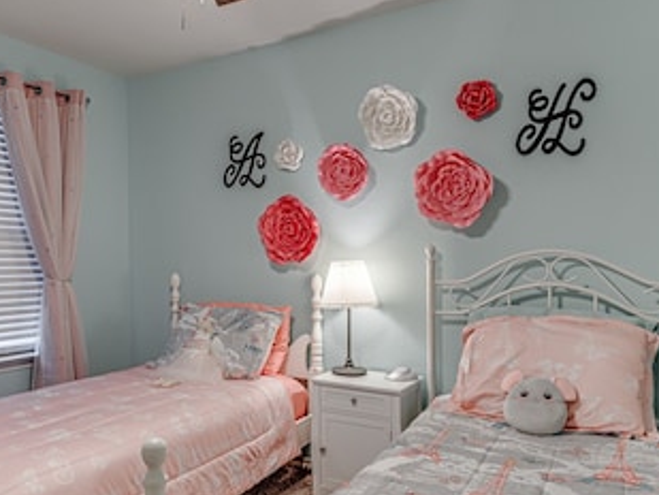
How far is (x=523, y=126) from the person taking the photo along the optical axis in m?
3.07

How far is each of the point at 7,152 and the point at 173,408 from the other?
6.22ft

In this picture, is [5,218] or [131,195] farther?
[131,195]

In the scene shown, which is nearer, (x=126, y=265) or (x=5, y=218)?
(x=5, y=218)

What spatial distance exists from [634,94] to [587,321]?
39.9 inches

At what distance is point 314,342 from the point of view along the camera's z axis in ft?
11.3

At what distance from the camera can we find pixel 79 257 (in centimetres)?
381

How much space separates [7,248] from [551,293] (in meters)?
2.95

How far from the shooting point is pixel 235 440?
8.86ft

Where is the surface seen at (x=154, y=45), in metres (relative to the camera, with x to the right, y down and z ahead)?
(-1.07, -1.20, 3.68)

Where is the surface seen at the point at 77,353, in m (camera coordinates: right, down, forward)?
(-1.56, 0.65, 3.53)

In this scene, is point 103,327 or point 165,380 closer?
point 165,380

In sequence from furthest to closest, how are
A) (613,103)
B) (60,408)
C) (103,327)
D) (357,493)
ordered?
(103,327) > (613,103) > (60,408) > (357,493)

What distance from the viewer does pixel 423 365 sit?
3.20m

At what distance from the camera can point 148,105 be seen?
13.8ft

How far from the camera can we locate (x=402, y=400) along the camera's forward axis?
114 inches

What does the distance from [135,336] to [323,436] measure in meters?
1.81

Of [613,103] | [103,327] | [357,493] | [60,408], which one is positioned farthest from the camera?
[103,327]

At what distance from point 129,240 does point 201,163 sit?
2.67ft

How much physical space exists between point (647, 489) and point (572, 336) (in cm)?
82

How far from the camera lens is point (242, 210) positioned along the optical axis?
3803 millimetres

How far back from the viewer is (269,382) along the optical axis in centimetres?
321

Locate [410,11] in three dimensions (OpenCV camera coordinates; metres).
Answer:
(0.39, -1.20, 3.37)
